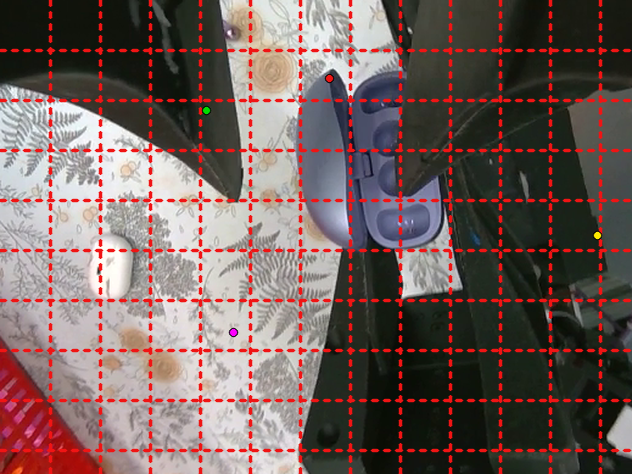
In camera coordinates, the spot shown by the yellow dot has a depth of 19 inches.
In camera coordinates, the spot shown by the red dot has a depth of 6 inches.
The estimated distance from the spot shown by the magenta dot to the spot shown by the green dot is 17 inches.
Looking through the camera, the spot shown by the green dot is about 4 inches away.
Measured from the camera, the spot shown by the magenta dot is 20 inches away.
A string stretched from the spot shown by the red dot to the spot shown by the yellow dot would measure 17 inches.
